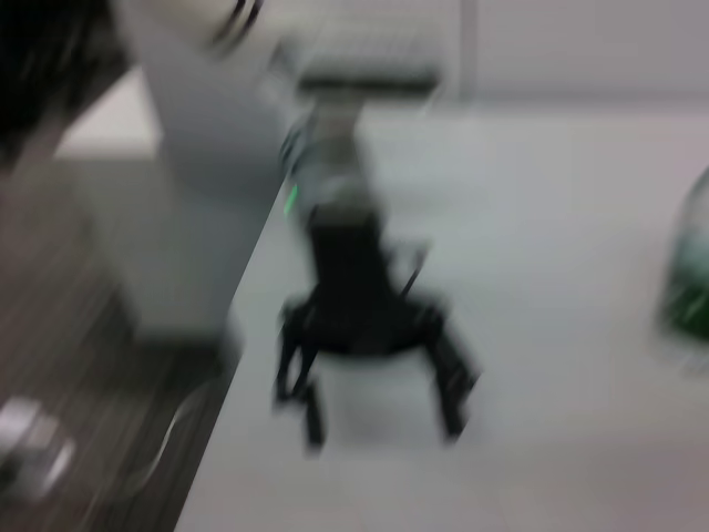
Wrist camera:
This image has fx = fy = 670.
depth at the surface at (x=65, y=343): 64 inches
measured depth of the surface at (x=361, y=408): 17 inches
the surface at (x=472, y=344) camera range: 19 inches
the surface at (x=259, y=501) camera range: 15 inches
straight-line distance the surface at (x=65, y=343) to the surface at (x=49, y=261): 15 inches
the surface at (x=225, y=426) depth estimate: 17 inches
